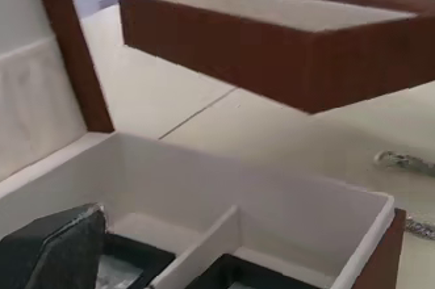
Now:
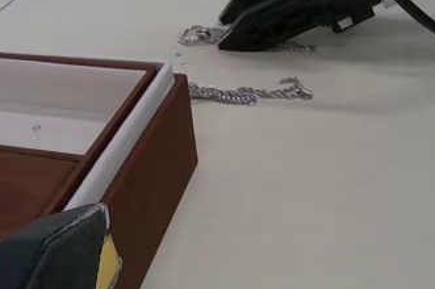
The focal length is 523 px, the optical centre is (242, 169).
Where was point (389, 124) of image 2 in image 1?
out of view
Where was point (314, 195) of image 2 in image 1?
out of view
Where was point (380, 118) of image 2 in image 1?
out of view
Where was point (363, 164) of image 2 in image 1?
out of view
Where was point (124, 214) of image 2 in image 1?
out of view
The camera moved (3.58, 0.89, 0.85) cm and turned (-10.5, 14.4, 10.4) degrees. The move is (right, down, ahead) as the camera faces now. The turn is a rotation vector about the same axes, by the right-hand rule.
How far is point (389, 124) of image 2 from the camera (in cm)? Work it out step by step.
In image 1: out of view, so can't triangulate
Estimated depth: about 27.5 cm
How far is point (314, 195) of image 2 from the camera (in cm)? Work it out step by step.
In image 1: out of view, so can't triangulate
Estimated depth: about 23.8 cm
